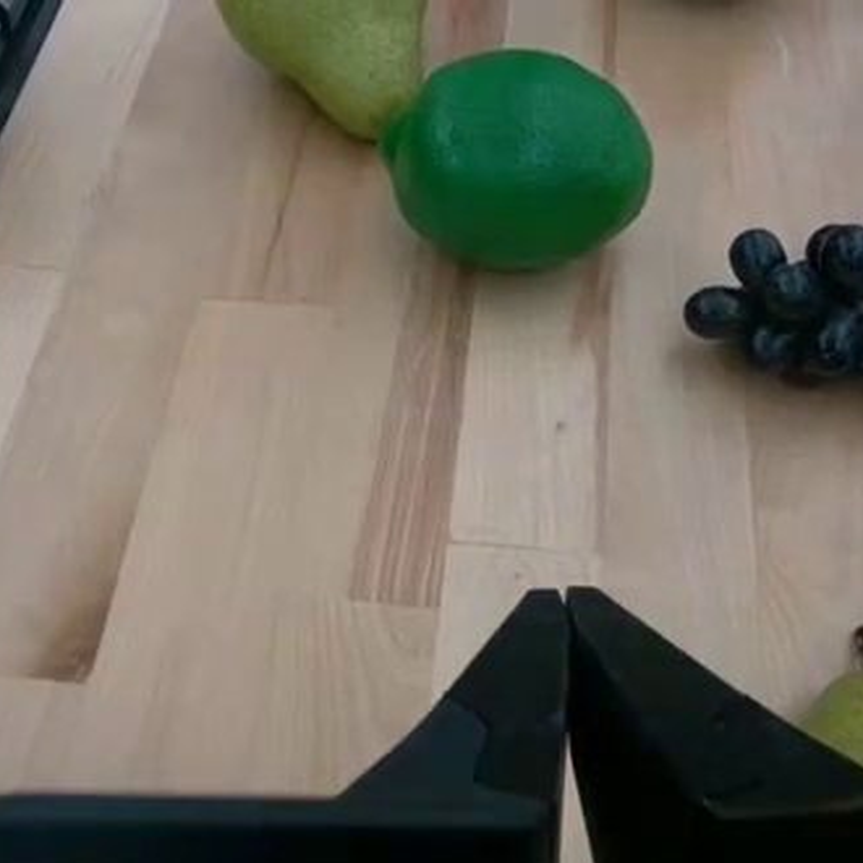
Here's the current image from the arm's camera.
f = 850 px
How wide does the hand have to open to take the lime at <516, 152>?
I'd say 7.9 cm.
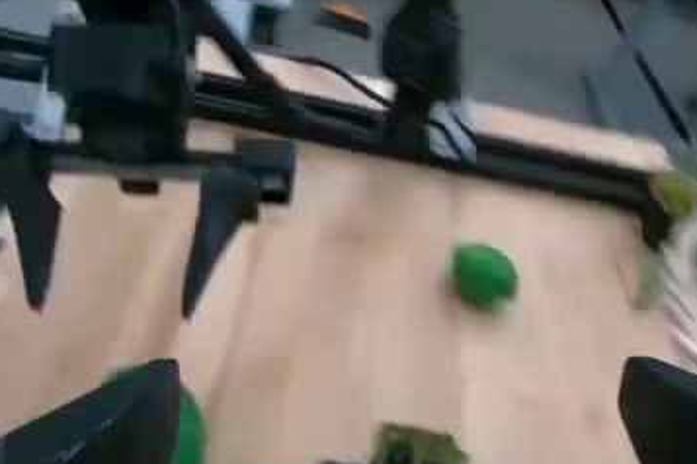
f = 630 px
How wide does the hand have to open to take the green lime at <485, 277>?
I'd say 5.6 cm.
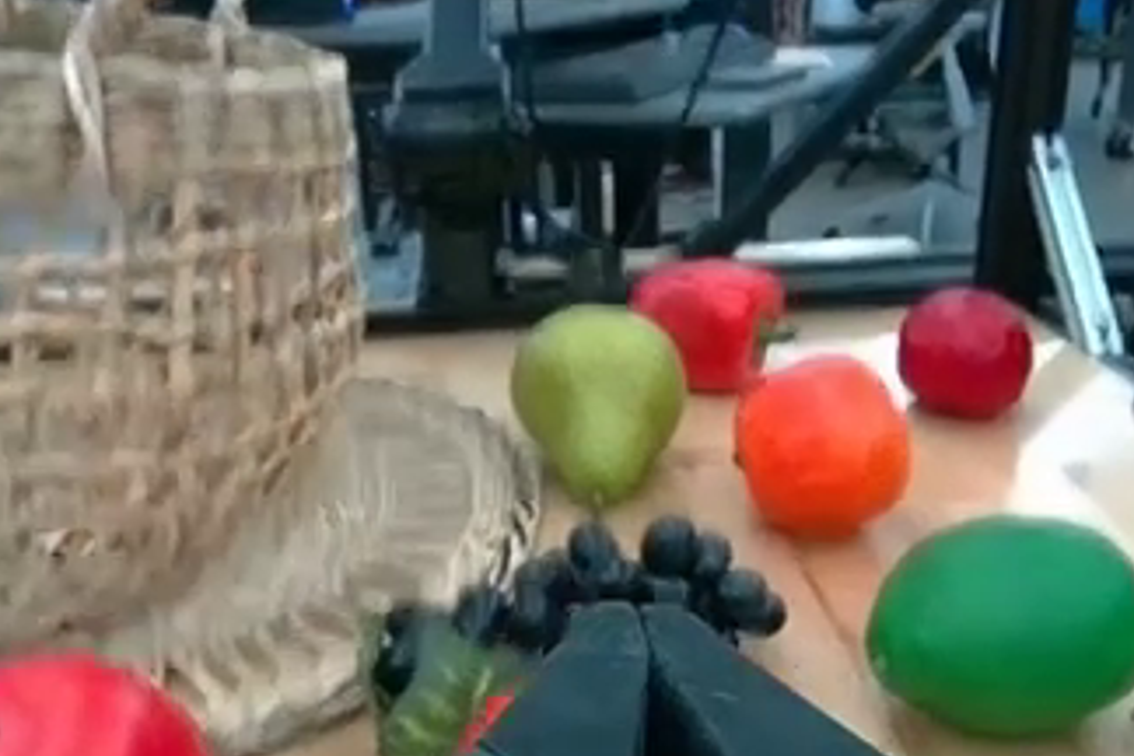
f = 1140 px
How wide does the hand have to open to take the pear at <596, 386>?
I'd say 7.4 cm.
